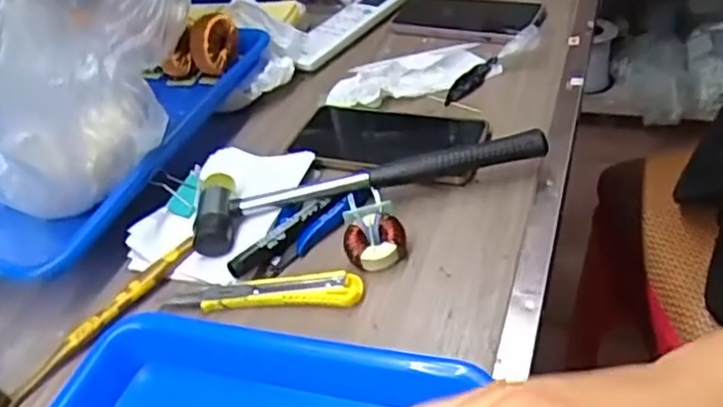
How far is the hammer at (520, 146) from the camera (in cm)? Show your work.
Edge pixels: (193, 240), (541, 130)
Actual size across the view: about 28.1 cm
Apparent size = sqrt((541 - 193)^2 + (240 - 130)^2) = 365 px
Focal length: about 670 px
Depth = focal length * actual size / apparent size = 670 * 28.1 / 365 = 51.6 cm
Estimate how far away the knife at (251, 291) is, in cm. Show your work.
Edge pixels: (166, 300), (364, 292)
Actual size across the view: about 13.5 cm
Apparent size = sqrt((364 - 166)^2 + (300 - 292)^2) = 198 px
Depth = focal length * actual size / apparent size = 670 * 13.5 / 198 = 45.7 cm
